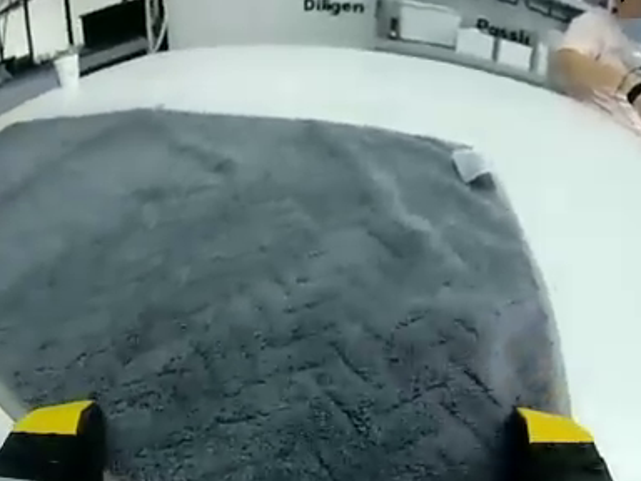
**Which is farther away in this picture, the spot at pixel (561, 256) or the spot at pixel (161, 27)?**
The spot at pixel (161, 27)

**How far from the camera would you say the spot at pixel (403, 254) is?**
17.8 cm

**Work out how far the spot at pixel (62, 321) is from the camera's viewpoint.**
12.8 cm

